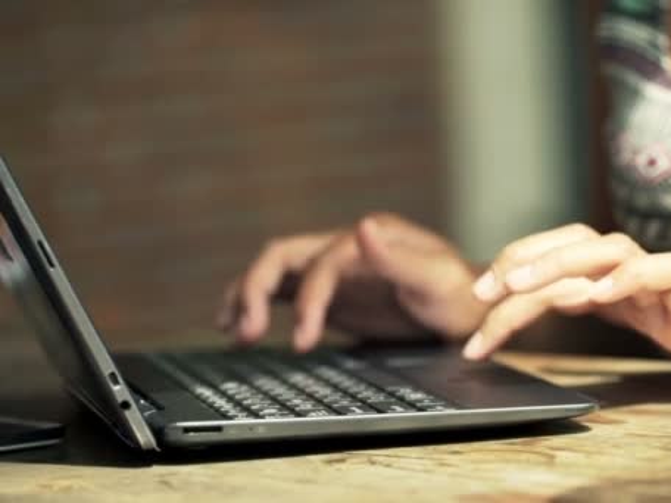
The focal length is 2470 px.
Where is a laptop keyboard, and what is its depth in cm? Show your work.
Location: (295, 384)
Endpoints: (153, 361), (453, 405)
Apparent size = √((453 − 153)² + (405 − 361)²) = 303 px
True size ≈ 20.0 cm
Depth = focal length × true size / apparent size = 2470 × 20.0 / 303 = 163.0 cm
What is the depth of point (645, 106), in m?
2.25
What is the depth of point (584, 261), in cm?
161.5
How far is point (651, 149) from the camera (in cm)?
225.2
